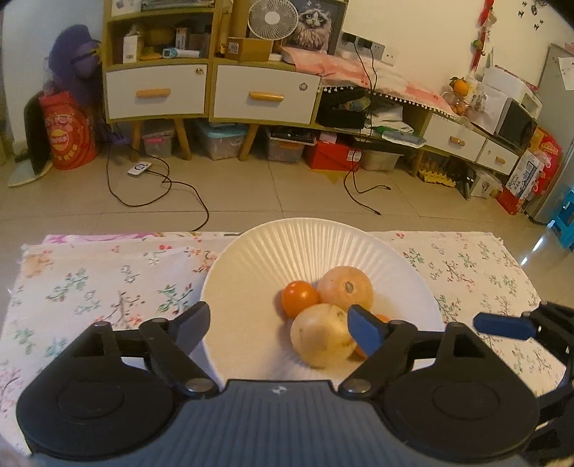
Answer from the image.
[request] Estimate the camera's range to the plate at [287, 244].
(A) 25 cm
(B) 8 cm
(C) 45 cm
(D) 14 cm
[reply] (A)
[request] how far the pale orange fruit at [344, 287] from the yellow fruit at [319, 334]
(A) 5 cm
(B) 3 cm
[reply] (A)
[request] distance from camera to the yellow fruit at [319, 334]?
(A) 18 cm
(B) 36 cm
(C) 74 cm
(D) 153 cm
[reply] (A)
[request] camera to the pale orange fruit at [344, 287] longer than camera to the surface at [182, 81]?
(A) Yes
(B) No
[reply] (B)
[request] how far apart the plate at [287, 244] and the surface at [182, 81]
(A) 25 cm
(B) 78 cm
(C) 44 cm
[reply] (B)
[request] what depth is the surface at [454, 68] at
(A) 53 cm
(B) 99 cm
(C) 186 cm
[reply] (B)
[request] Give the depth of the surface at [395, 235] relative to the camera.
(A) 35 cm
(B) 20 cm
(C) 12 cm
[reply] (A)
